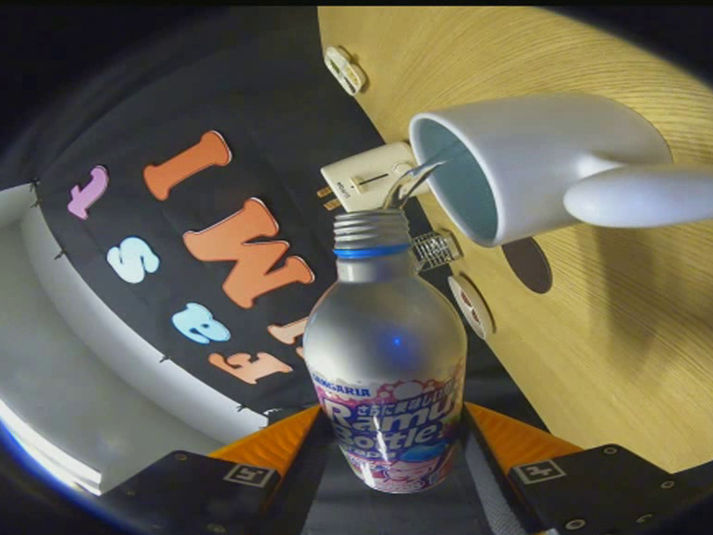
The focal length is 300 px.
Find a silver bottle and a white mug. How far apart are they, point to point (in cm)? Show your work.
Silver bottle: pixel (383, 334), depth ≈ 9.9 cm
White mug: pixel (559, 163), depth ≈ 8.4 cm
Difference across the image ≈ 9.3 cm
Depth difference = 9.9 - 8.4 = 1.5 cm
Distance = sqrt(difference across the image^2 + depth difference^2) = sqrt(9.3^2 + 1.5^2) = 9.4 cm
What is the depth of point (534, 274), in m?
0.300
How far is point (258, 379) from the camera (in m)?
1.357
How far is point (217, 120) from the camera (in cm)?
55.0
